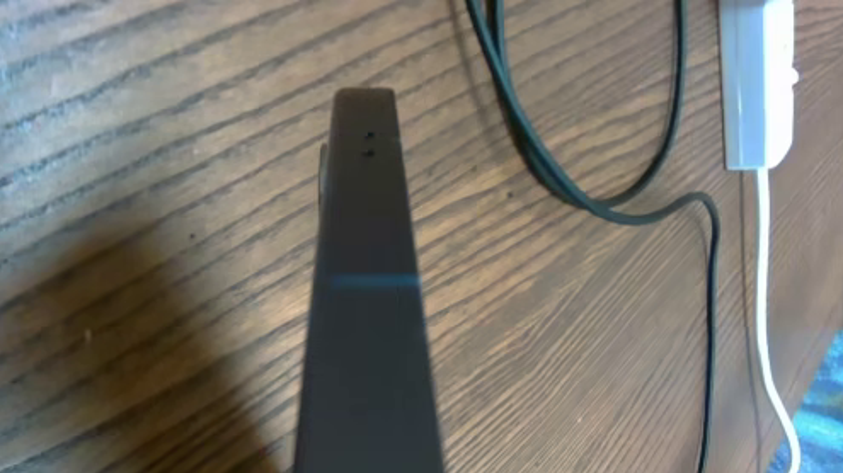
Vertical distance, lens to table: 135 mm
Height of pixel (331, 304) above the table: 85 mm
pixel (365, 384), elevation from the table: 94 mm
